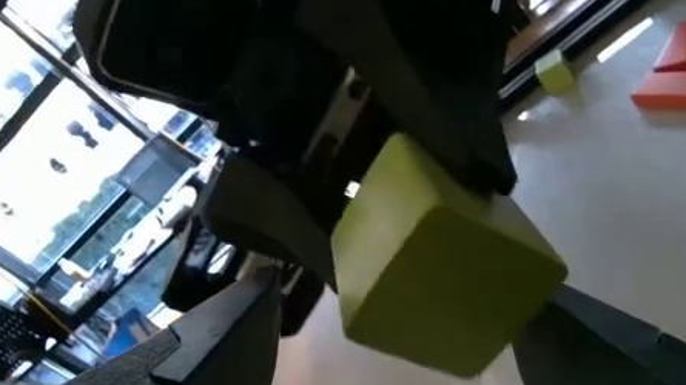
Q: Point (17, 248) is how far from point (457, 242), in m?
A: ~3.936 m
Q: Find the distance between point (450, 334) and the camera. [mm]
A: About 87 mm.
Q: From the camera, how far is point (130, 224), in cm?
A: About 337.1 cm.
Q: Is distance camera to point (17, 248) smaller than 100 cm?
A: no
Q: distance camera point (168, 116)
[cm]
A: Estimated at 331.4 cm.
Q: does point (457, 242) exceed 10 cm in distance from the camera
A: no
